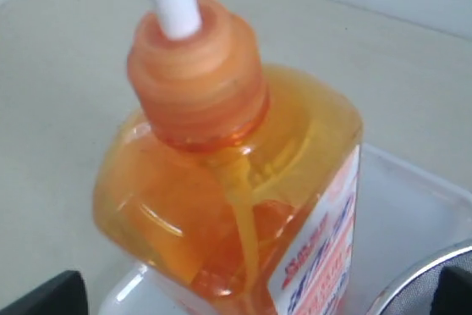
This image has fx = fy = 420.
Straight-line range from the fingertips to the tray at (413, 213): 0.24 metres.
